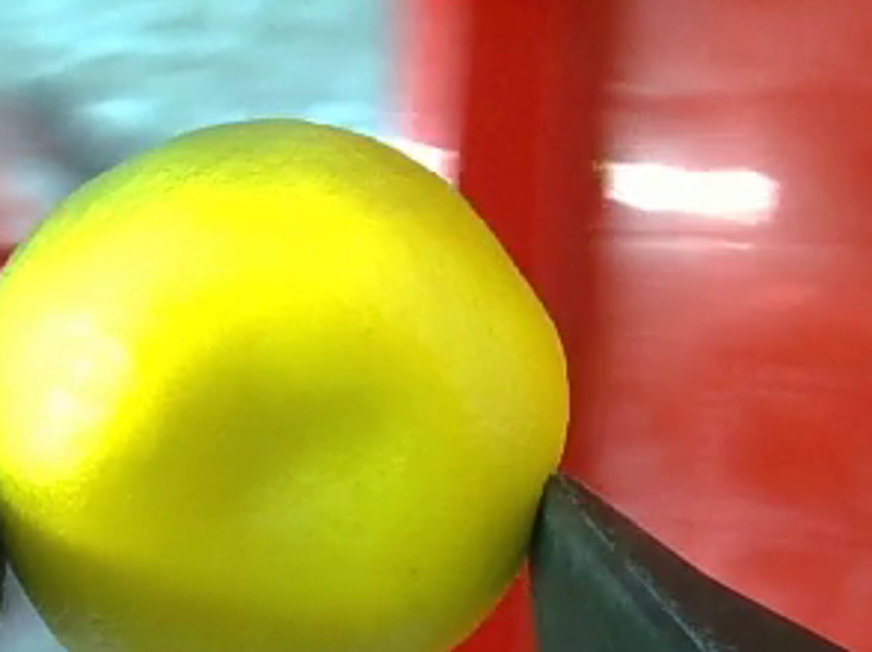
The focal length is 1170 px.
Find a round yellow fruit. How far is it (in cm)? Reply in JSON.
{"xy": [268, 407], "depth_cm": 11.8}
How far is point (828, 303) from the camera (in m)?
0.30
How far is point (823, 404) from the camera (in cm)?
30.3
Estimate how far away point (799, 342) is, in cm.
30.5
